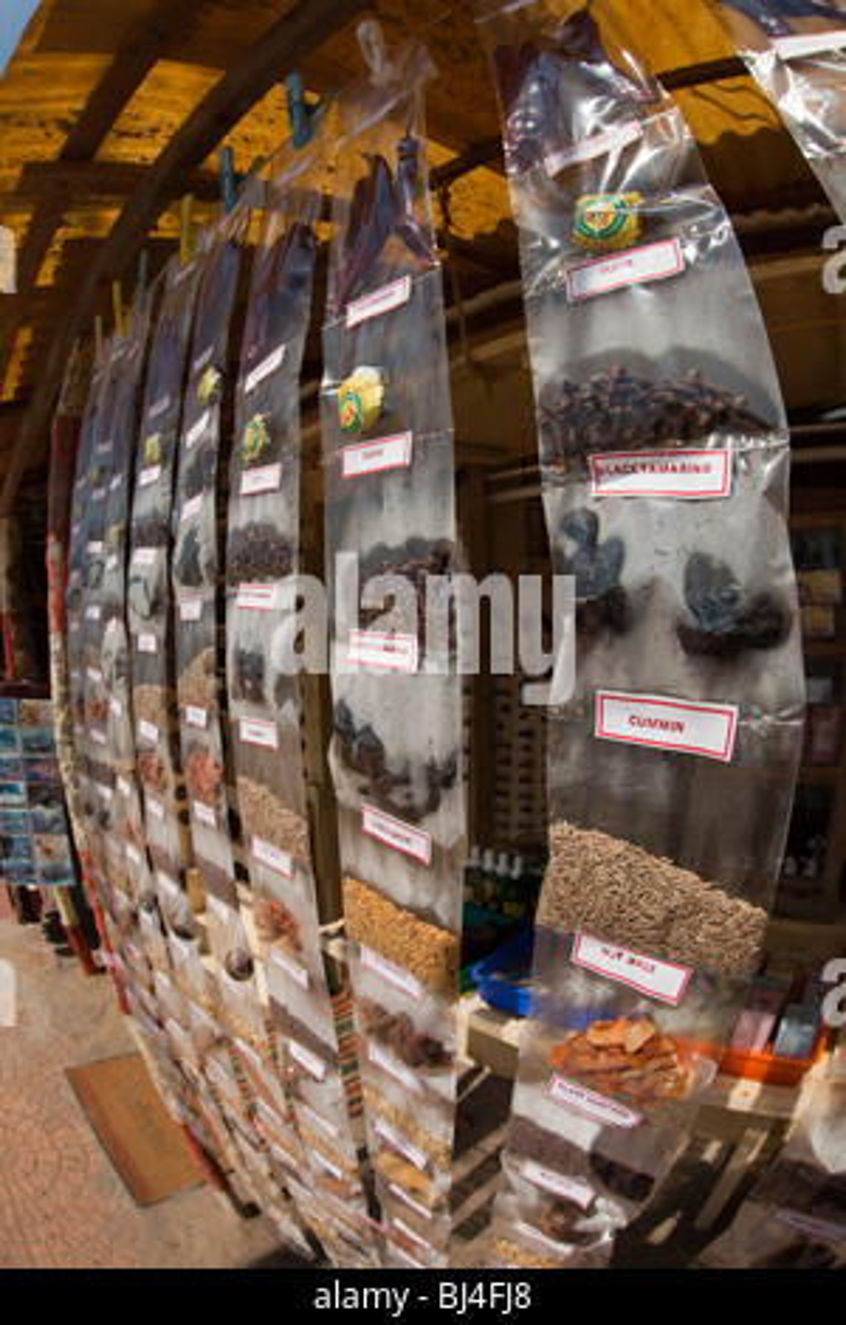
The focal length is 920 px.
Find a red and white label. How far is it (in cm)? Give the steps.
Location: (666, 723)
Endpoints: (596, 711), (734, 734)
Apparent span = √((734 - 596)² + (734 - 711)²) = 140 px
Actual span ≈ 5.9 cm
Depth = focal length × actual span / apparent span = 920 × 5.9 / 140 = 38.8 cm
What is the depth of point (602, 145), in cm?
39.6
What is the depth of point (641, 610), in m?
0.392
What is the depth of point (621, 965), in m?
0.420
